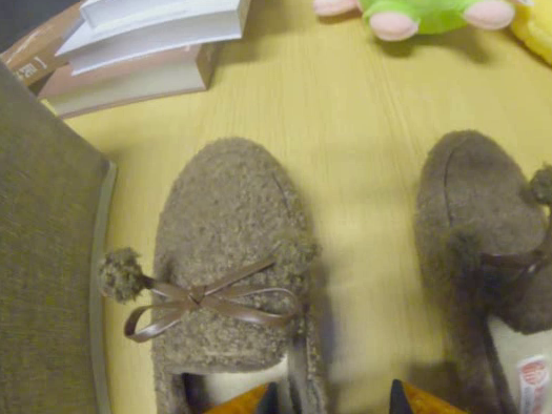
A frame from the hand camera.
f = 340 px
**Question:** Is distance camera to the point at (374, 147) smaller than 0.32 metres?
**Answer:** yep

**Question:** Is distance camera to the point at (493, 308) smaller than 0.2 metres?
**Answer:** yep

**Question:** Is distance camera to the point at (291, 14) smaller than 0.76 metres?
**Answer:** yep

